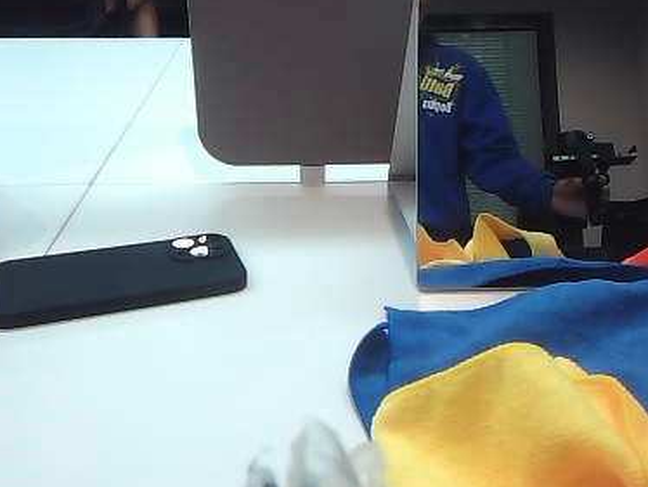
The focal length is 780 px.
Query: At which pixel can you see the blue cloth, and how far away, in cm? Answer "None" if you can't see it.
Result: (624, 331), 47 cm
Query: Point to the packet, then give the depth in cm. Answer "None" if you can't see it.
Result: None
